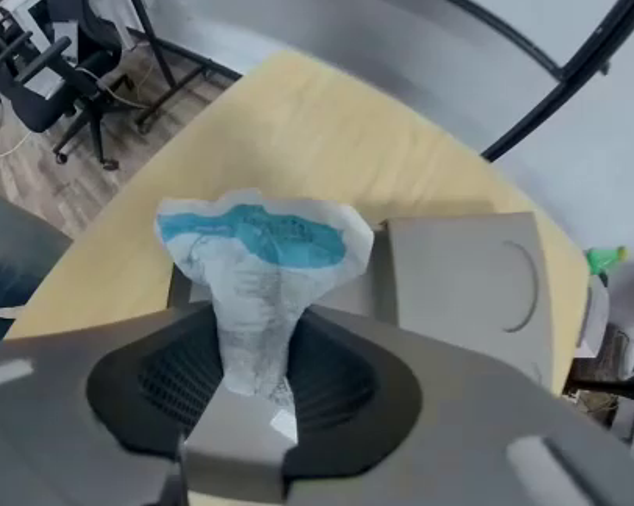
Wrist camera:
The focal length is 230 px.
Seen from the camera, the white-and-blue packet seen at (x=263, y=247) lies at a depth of 4 inches.
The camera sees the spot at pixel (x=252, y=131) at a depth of 9 inches.
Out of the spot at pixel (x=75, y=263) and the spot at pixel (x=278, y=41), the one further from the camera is the spot at pixel (x=278, y=41).
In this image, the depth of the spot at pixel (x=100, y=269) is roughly 7 inches.
